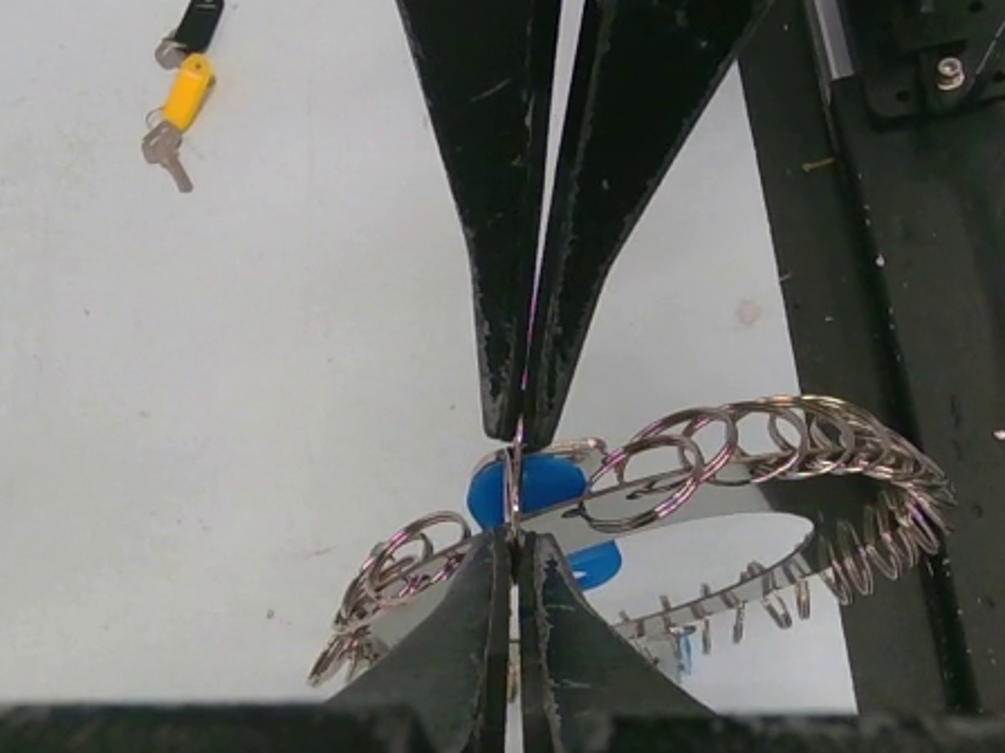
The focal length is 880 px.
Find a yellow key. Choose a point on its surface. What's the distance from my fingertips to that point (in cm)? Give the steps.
Where the fingertips would meet: pixel (515, 548), depth ≈ 14.9 cm
Yellow key: pixel (196, 72), depth ≈ 51.2 cm
Ahead = object depth - fingertip depth = 51.2 - 14.9 = 36.3 cm
Right of the fingertips ≈ -19.2 cm
Down from the fingertips ≈ -23.6 cm
Straight-line distance = √(ahead² + right² + down²) = √(36.3² + (-19.2)² + (-23.6)²) = 47.4 cm
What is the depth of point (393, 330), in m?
0.436
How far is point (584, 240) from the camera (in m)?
0.123
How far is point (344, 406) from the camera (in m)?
0.430
